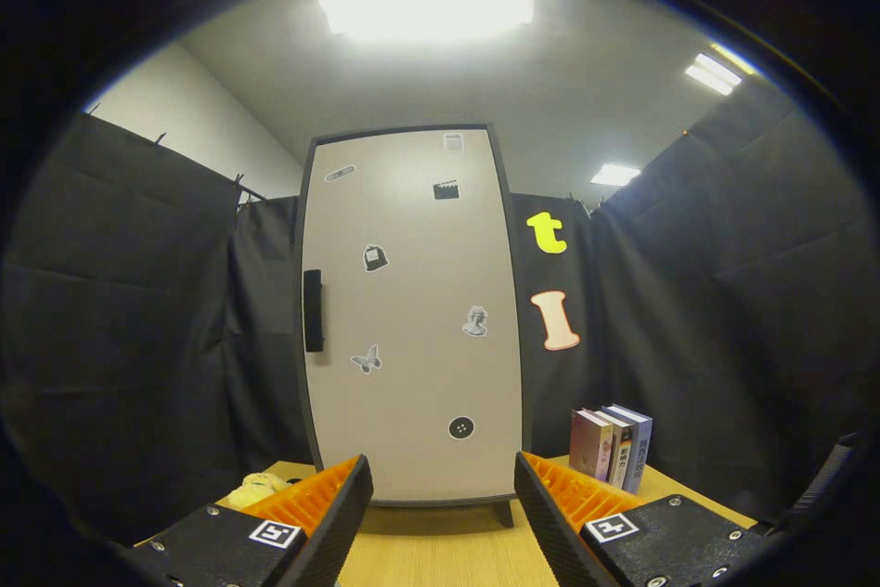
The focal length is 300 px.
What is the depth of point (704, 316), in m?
0.689
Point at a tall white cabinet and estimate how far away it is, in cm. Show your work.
Location: (411, 319)
Edge pixels: (302, 338), (517, 322)
Size in pixels = √((517 - 302)² + (338 - 322)²) = 216 px
True size ≈ 31.6 cm
Depth = focal length × true size / size in pixels = 300 × 31.6 / 216 = 43.9 cm
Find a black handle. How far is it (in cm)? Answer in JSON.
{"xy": [314, 310], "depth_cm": 41.7}
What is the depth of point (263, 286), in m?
1.141
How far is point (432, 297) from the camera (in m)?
0.434
